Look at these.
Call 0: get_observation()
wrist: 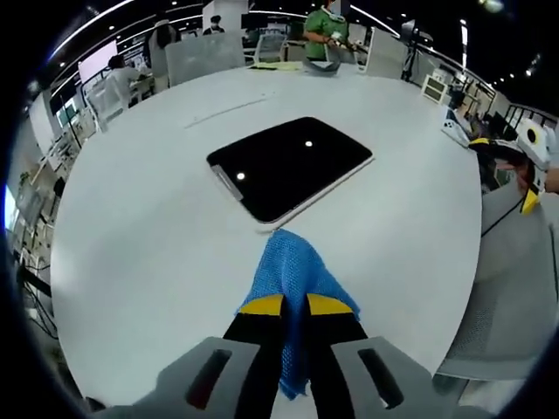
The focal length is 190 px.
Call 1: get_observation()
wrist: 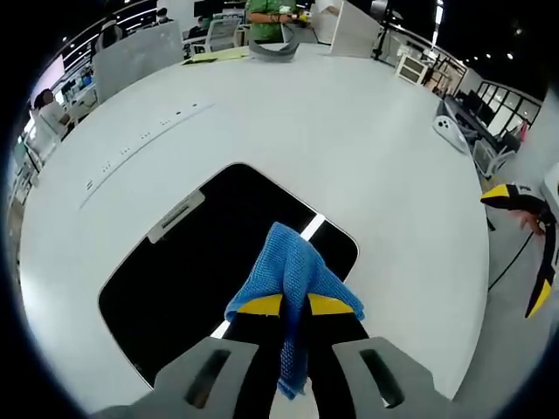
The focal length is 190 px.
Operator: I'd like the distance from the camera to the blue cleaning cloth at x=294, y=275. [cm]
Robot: 11.2
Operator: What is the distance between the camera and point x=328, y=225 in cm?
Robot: 16.8
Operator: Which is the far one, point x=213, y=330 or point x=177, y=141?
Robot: point x=177, y=141
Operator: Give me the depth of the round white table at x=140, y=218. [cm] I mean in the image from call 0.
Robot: 19.2
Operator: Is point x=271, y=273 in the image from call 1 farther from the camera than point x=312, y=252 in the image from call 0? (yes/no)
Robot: no
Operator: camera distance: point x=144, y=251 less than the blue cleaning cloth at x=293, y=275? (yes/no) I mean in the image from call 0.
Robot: no
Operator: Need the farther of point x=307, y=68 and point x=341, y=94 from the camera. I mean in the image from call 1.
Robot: point x=307, y=68
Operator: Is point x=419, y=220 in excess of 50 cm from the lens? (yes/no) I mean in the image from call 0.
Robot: no
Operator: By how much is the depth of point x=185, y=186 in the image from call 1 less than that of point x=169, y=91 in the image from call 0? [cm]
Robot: 37.0
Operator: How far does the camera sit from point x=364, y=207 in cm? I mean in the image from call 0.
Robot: 21.8
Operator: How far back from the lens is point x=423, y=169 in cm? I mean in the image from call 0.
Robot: 28.0
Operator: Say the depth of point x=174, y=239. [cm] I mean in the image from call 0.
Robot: 18.0
